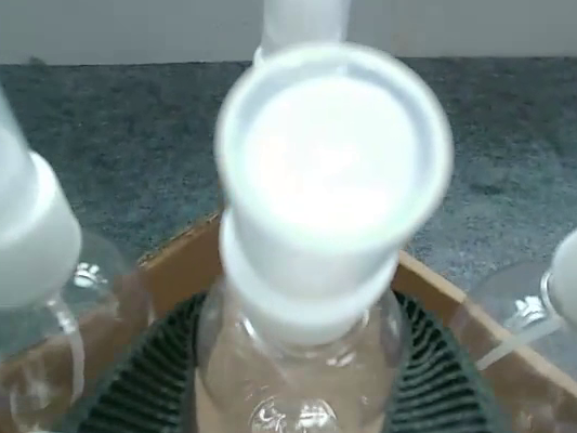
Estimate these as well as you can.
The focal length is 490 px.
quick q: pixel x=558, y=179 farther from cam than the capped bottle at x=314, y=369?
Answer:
yes
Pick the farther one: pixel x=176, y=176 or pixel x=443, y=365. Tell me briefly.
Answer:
Pixel x=176, y=176, by depth.
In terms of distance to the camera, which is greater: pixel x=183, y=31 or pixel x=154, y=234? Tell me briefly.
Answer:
Looks like pixel x=183, y=31.
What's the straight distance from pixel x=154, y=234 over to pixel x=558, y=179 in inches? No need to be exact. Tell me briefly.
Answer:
The distance is about 9 inches.
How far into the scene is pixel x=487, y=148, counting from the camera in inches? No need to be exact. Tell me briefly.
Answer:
That's 11 inches.
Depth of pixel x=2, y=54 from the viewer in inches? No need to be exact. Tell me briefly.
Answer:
About 12 inches from the camera.
